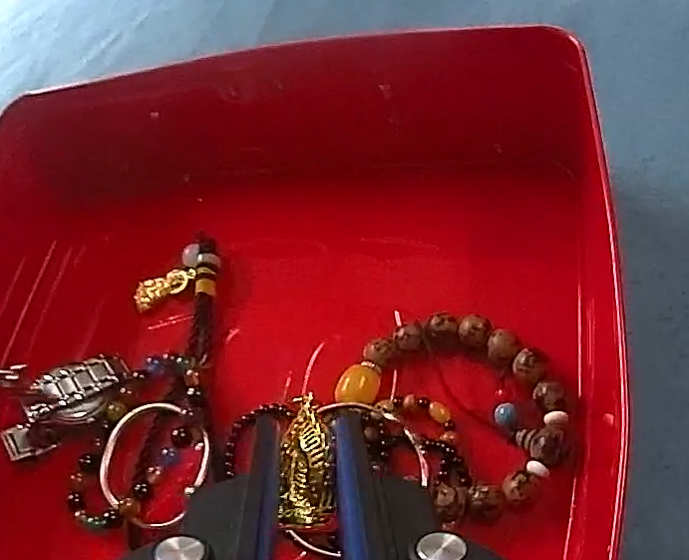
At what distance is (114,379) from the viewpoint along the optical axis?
22.4cm

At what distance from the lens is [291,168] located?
0.26 m

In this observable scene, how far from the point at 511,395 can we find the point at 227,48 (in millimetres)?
253

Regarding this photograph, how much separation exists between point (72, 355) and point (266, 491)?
0.614ft

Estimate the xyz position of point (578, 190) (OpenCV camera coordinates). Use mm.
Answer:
(90, -34, 221)

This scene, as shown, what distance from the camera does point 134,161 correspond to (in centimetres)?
27.4

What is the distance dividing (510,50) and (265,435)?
0.15 metres

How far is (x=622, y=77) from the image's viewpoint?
0.25 metres

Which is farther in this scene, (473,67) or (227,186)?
(227,186)

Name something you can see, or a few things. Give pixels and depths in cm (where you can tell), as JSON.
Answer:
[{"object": "red tray", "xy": [506, 116], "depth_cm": 21.5}, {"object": "small gold charm", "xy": [163, 288], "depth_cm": 24.7}, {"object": "brown wooden bead bracelet", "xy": [506, 394]}, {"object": "silver ring bangle", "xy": [158, 453]}, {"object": "silver watch", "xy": [71, 383], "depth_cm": 21.9}, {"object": "gold pendant", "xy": [306, 464], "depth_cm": 19.0}]

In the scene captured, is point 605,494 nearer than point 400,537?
No

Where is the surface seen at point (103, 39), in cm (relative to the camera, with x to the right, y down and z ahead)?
(-16.9, -17.1, 38.7)

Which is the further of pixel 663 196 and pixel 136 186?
pixel 136 186

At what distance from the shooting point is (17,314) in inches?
10.30

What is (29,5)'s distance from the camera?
483 mm

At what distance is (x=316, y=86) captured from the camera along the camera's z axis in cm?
22.4

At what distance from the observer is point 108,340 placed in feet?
0.81
